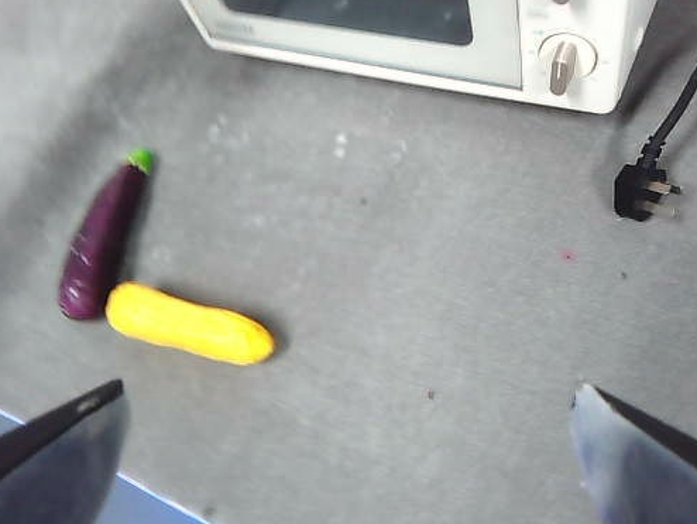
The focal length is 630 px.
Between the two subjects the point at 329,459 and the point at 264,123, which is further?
the point at 264,123

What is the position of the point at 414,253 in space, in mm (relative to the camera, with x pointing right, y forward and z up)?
(49, 469, 6)

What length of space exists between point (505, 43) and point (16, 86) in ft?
1.719

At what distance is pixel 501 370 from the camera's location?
412mm

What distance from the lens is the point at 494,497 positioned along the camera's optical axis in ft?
1.243

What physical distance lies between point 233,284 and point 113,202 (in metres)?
0.127

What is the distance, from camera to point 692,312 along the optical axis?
1.309 feet

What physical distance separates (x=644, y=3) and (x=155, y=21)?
0.480 metres

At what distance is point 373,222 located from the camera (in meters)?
0.491

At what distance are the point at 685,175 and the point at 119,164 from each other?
469mm

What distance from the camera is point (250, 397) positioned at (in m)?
0.449

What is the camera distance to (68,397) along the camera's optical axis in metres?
0.486

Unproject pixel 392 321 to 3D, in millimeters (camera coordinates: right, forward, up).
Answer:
(31, 448, -42)

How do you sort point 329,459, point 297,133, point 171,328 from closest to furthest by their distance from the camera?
1. point 329,459
2. point 171,328
3. point 297,133

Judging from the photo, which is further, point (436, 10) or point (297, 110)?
point (297, 110)

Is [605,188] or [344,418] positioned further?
[605,188]

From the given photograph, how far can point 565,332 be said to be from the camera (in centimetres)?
41.4

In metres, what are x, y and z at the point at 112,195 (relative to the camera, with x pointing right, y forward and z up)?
(-0.196, 0.532, 0.055)

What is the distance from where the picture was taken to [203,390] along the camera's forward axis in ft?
1.510

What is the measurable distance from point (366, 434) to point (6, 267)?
0.363 meters

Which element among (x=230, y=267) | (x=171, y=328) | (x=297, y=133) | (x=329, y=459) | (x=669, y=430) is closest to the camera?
(x=669, y=430)

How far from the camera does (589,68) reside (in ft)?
1.364

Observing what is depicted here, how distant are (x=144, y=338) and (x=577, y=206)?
1.068ft
